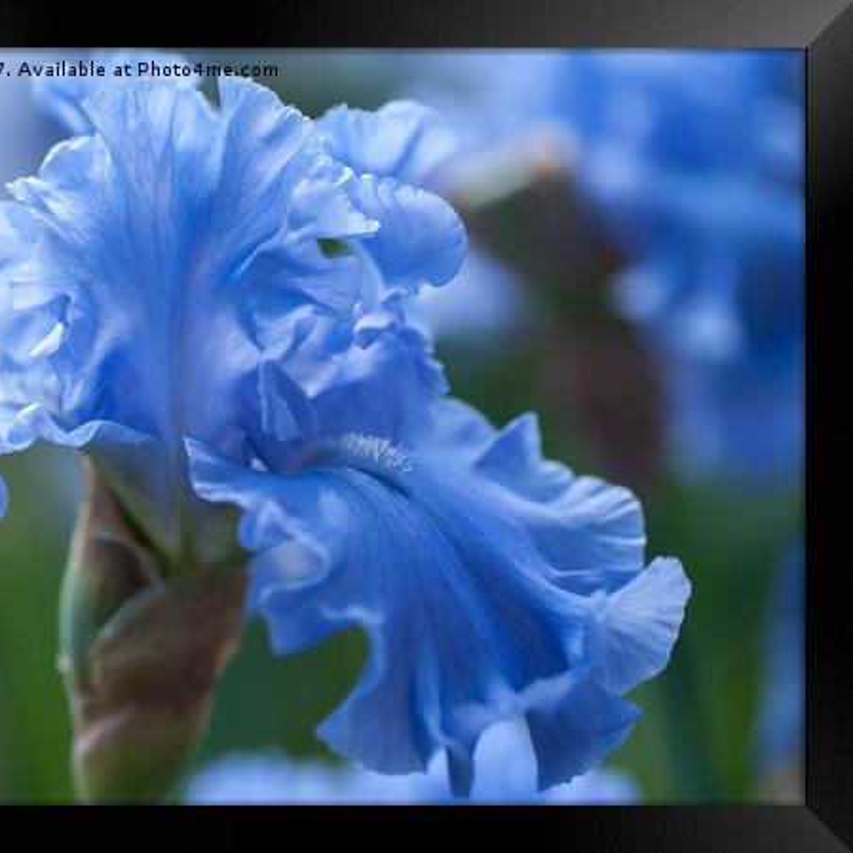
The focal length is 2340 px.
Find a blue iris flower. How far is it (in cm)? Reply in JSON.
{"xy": [251, 413], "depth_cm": 32.1}
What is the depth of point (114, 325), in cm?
31.4
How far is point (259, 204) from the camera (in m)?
0.311
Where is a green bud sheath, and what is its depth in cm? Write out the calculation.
Position in the image: (139, 652)
Edge pixels: (86, 462), (143, 800)
Size in pixels = √((143 − 86)² + (800 − 462)²) = 343 px
Real size ≈ 4.9 cm
Depth = focal length × real size ÷ size in pixels = 2340 × 4.9 ÷ 343 = 33.4 cm
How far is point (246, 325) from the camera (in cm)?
31.8
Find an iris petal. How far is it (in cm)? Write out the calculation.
Position in the image: (458, 589)
Edge pixels: (196, 487), (656, 669)
Size in pixels = √((656 − 196)² + (669 − 487)²) = 495 px
Real size ≈ 6.5 cm
Depth = focal length × real size ÷ size in pixels = 2340 × 6.5 ÷ 495 = 30.7 cm
